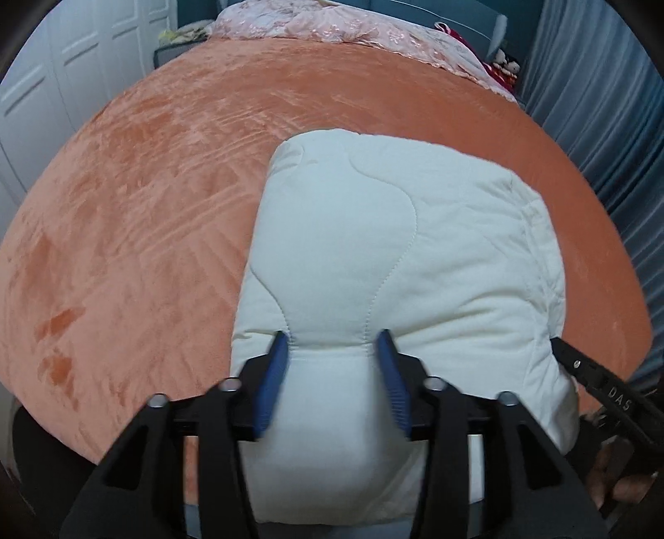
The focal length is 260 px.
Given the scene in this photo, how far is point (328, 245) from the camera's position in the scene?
133 mm

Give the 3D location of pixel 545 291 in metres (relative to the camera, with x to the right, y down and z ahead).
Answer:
(0.158, 0.016, 0.140)

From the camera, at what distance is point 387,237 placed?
0.134 m

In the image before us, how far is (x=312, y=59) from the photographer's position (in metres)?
0.600

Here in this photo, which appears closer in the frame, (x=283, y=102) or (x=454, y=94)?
(x=283, y=102)

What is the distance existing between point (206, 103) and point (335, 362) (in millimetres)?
506

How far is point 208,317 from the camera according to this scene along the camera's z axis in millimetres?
185

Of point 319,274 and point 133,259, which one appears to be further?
point 133,259

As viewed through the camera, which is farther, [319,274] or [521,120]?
[521,120]

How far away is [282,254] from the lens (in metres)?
0.134

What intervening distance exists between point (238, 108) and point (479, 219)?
42.4 cm

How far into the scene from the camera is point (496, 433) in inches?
2.05

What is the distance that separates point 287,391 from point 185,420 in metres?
0.051

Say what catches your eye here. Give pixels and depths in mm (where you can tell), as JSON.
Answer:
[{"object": "pink quilt", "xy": [332, 29]}, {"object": "orange bed cover", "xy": [165, 174], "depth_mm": 262}, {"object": "folded cream quilted garment", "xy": [398, 257], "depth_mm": 129}]

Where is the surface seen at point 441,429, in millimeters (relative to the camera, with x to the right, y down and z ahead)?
(29, 43, 54)

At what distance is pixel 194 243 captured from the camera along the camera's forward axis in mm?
219

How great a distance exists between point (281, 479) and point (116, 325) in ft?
0.623

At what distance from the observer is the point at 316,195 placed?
153mm
